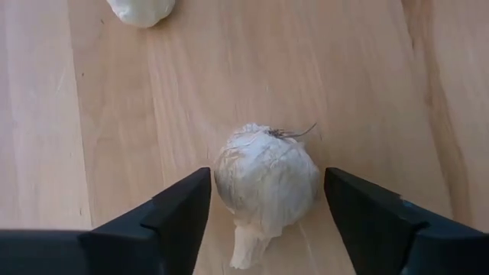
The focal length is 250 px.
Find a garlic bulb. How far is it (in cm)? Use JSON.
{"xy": [266, 177], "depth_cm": 8.9}
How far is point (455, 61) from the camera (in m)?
0.12
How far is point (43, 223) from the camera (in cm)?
14.2
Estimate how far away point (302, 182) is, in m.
0.09
